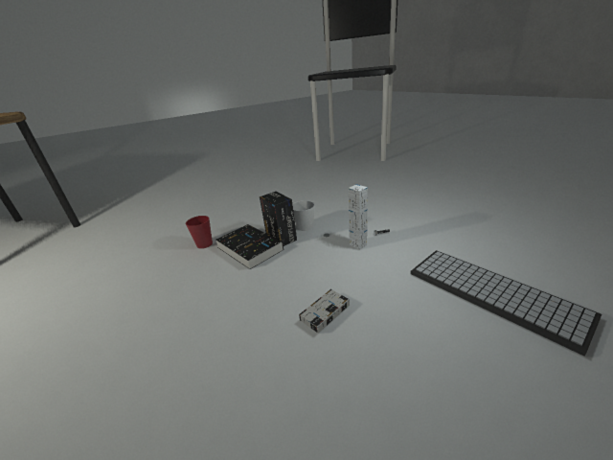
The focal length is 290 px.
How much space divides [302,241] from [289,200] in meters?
0.151

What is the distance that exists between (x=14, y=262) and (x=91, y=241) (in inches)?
9.31

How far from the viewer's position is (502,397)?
493 millimetres

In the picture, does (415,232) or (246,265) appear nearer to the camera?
(246,265)

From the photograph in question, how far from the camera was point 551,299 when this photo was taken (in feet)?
2.116

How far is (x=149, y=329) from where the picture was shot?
2.303ft

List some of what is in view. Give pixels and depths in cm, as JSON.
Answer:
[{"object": "cup", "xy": [200, 231], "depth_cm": 96.4}, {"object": "box", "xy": [357, 216], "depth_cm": 85.7}, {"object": "keyboard", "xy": [512, 301], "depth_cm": 65.1}]

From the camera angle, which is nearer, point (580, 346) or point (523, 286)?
point (580, 346)

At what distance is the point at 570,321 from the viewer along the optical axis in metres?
0.591

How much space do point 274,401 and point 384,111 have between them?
1.436m

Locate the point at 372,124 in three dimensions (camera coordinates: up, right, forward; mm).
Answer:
(932, 578, 2590)

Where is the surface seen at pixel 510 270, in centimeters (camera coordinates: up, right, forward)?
(-10.6, 52.8, 76.4)

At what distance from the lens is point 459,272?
2.460 feet

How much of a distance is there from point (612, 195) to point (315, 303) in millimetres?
1186

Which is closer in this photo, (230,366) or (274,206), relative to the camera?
(230,366)

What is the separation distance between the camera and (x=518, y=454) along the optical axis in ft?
1.386

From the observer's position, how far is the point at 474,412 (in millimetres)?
476

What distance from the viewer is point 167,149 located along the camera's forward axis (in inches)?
97.48
